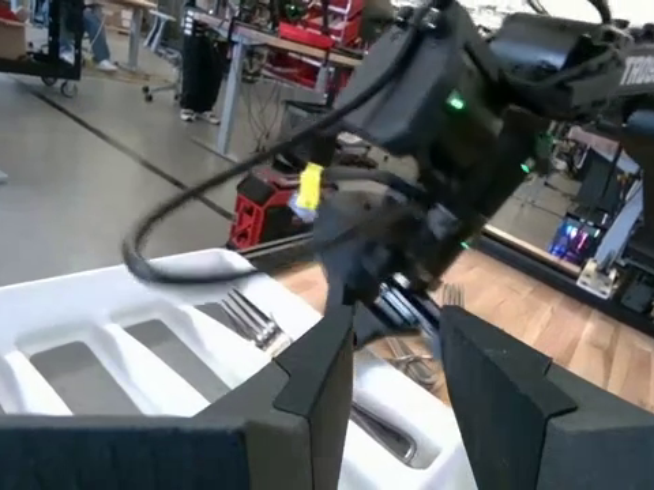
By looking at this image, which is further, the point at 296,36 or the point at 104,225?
the point at 296,36

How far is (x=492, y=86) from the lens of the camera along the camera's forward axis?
0.24m

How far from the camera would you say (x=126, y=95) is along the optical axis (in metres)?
4.88

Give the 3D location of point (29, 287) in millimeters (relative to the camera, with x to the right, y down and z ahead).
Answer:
(-202, 29, 315)

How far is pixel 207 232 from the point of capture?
2556 mm

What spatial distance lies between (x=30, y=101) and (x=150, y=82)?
1434 millimetres

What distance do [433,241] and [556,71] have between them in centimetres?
11.8

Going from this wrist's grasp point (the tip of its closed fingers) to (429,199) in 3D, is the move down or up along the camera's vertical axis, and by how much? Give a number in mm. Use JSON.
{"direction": "up", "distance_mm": 48}

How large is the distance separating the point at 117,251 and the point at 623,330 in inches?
82.14

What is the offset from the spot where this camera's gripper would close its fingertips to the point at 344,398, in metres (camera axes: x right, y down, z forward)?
(-0.015, 0.009, -0.024)

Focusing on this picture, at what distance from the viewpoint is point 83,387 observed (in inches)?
12.04

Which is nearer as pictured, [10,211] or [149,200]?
[10,211]

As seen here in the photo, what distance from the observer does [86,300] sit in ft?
1.11

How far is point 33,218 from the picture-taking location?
2217mm

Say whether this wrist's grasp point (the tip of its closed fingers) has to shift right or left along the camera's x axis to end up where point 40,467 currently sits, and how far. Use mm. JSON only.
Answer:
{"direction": "left", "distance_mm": 41}

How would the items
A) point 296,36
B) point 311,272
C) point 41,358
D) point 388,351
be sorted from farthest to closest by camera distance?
point 296,36
point 311,272
point 388,351
point 41,358

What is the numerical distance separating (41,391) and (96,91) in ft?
17.10

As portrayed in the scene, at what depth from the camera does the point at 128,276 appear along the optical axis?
0.36m

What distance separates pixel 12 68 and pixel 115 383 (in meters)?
4.45

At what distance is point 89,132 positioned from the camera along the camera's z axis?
11.655 feet

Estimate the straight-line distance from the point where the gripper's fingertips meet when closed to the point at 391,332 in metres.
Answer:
0.18

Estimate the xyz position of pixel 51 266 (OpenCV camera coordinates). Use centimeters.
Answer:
(-114.5, 8.9, 191.9)

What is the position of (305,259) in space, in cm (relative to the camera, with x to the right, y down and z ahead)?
(-2.6, 1.8, 57.1)

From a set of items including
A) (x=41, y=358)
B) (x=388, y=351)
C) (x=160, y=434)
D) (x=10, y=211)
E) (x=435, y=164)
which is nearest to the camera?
(x=160, y=434)

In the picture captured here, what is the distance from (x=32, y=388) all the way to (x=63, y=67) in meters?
4.67

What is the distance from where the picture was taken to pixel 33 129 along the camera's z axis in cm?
329.1

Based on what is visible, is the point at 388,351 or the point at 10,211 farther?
the point at 10,211
